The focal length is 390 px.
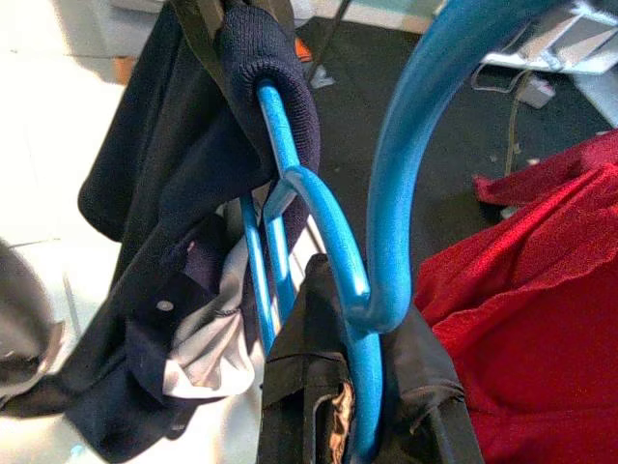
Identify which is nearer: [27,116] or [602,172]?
[602,172]

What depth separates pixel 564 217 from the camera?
278mm

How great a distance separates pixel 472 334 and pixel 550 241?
0.289 ft

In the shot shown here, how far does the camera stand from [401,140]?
58 mm

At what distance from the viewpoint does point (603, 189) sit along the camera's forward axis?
0.913ft

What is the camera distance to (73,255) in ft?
2.71

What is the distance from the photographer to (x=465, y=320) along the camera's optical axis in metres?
0.29

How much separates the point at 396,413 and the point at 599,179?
0.31 meters

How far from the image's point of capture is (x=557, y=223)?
0.28m

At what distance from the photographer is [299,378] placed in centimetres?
6.2

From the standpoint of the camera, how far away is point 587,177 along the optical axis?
0.30m

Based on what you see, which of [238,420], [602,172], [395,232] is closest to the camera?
[395,232]

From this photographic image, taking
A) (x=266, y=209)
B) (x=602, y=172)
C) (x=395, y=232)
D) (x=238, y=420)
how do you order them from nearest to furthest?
1. (x=395, y=232)
2. (x=266, y=209)
3. (x=602, y=172)
4. (x=238, y=420)

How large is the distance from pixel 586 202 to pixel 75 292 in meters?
0.86

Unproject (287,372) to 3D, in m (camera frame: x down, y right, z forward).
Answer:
(0.024, -0.004, 0.065)

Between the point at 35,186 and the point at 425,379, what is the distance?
1.04 metres

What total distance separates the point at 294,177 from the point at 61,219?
94.4cm

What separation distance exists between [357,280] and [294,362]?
18mm

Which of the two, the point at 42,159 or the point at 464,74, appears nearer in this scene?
the point at 464,74

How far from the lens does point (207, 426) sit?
0.75 m

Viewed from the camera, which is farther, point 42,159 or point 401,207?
point 42,159

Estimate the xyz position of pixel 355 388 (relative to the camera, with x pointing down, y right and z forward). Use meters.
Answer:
(0.025, 0.007, 0.062)

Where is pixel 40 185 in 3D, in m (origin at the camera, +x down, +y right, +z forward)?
(-0.095, -0.611, 0.879)
